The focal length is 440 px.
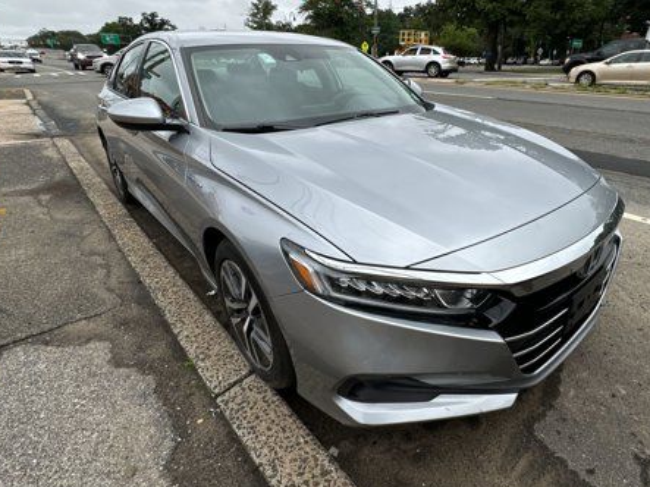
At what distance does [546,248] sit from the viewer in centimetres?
145

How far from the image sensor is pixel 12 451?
2.00m

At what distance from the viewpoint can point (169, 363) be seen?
95.8 inches

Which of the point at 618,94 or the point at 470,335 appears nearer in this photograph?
the point at 470,335

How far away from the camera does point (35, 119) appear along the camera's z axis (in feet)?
32.8

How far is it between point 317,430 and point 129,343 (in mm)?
1229

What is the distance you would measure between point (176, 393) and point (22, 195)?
3872 mm

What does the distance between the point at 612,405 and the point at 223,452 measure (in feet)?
5.58

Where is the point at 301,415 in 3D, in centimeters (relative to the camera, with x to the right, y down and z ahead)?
(-9, 76, 204)

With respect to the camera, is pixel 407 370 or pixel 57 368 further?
pixel 57 368

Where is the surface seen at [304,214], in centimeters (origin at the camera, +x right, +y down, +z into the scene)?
(-7, -11, 162)

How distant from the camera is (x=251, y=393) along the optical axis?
2164 mm

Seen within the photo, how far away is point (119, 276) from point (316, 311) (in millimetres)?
2239

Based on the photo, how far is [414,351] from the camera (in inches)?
56.2

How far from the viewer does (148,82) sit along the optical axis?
3295 mm

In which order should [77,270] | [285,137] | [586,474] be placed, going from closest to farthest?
[586,474] < [285,137] < [77,270]

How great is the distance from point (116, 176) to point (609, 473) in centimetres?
455

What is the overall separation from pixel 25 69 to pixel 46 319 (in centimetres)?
3493

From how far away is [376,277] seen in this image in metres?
1.41

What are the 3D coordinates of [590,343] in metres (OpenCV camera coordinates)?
(1.42, 0.54, 2.23)

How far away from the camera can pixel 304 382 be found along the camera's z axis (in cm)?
173

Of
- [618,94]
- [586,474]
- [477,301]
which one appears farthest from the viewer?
[618,94]

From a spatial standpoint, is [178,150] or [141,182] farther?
[141,182]
